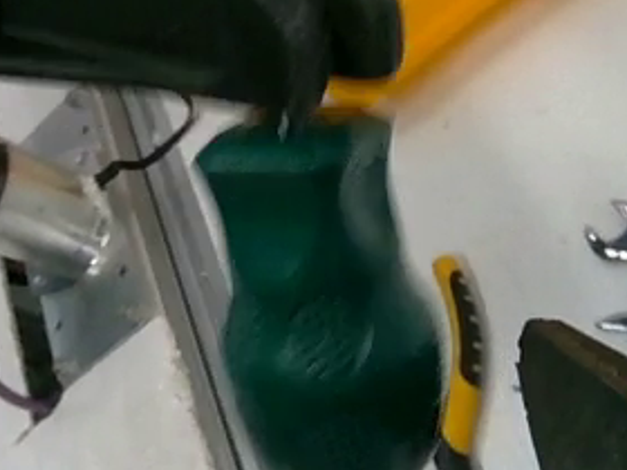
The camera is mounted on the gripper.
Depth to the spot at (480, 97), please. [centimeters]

about 41.3 cm

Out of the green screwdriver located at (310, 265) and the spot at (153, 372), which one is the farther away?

the spot at (153, 372)

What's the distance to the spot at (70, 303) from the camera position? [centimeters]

about 53.4 cm

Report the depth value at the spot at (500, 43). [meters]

about 0.415 m

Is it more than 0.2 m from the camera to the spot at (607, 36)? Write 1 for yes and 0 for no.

1

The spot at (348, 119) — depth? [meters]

about 0.124 m

